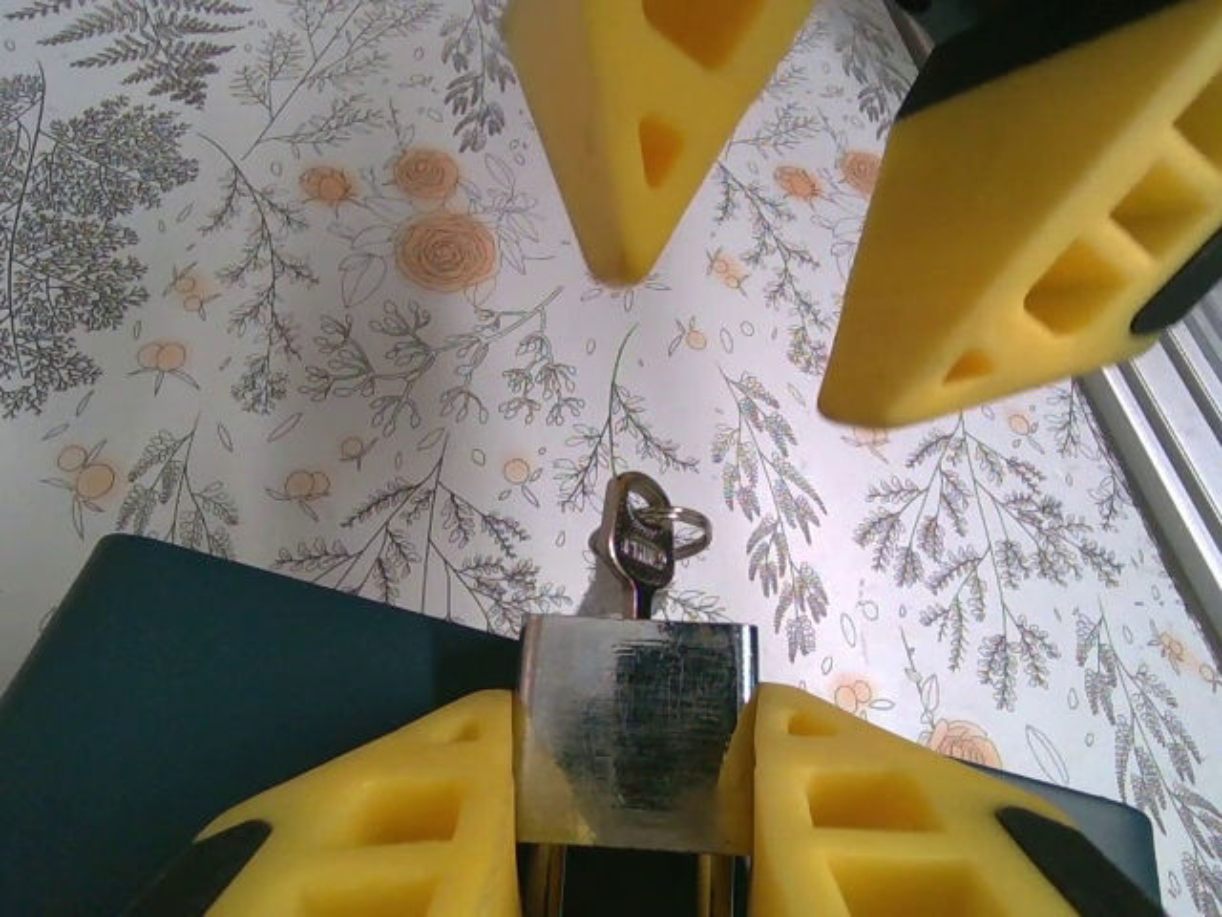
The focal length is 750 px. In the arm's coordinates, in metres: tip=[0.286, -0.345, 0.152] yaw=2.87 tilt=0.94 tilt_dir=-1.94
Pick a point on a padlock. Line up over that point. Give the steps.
Padlock: at (634, 709)
Where the gripper would land: (631, 732)
Gap right in the picture ≈ -0.001 m
Gap up in the picture ≈ 0.002 m
Picture right, in the arm's axes = (cos(yaw), sin(yaw)) = (cos(2.87), sin(2.87)) = (-0.963, 0.268)
Picture up, in the arm's axes = (-sin(yaw), cos(yaw)) = (-0.268, -0.963)
Move = gap right × picture right + gap up × picture up = -0.001 × (-0.963, 0.268) + 0.002 × (-0.268, -0.963) = (0.000, -0.002) m
New position = tip + move = (0.286, -0.345) + (0.000, -0.002) = (0.286, -0.347) m
Distance to move = √(0.000² + (-0.002)²) = 0.002 m
Already lined up (within 0.02 m)? 0.002 < 0.02, so yes
